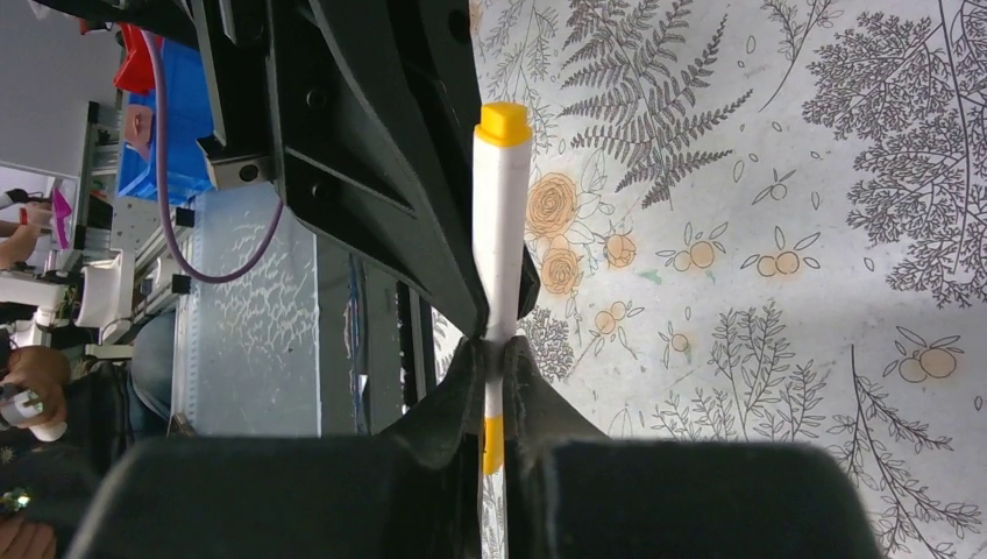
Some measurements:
What's the camera depth reading for the yellow-capped pen seen at x=502, y=136?
A) 9 inches B) 4 inches
B) 4 inches

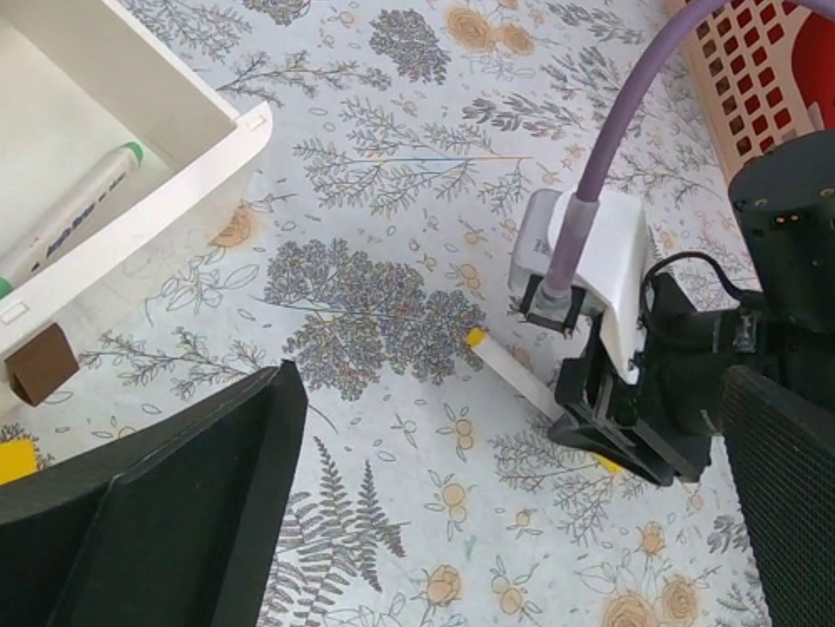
What's the camera depth reading for the marker seen at x=94, y=184?
A) 6 inches B) 12 inches C) 26 inches D) 55 inches
B) 12 inches

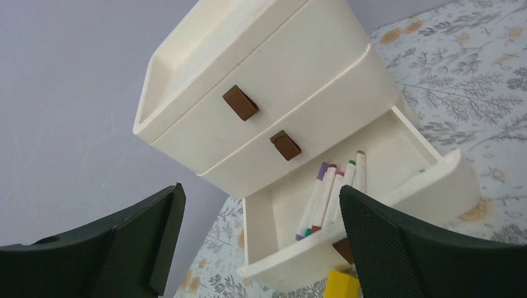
What's the camera depth reading for the drawer seen at x=284, y=71?
A) 10 inches B) 21 inches
A) 10 inches

